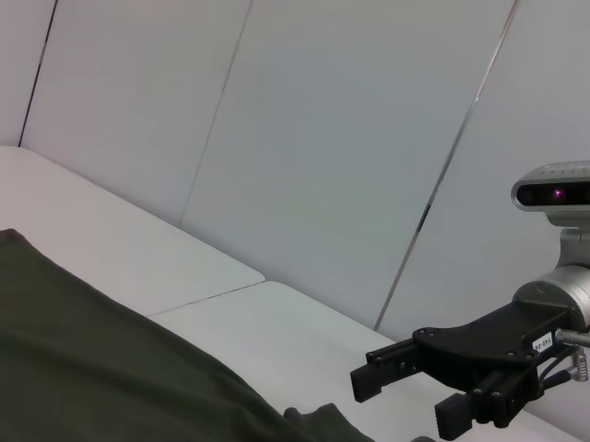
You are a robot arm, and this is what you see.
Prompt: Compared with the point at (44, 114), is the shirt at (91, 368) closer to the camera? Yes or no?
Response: Yes

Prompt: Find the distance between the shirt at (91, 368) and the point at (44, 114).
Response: 73.8 cm

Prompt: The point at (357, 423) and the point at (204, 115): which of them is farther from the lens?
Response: The point at (204, 115)

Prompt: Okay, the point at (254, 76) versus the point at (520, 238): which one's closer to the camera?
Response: The point at (520, 238)

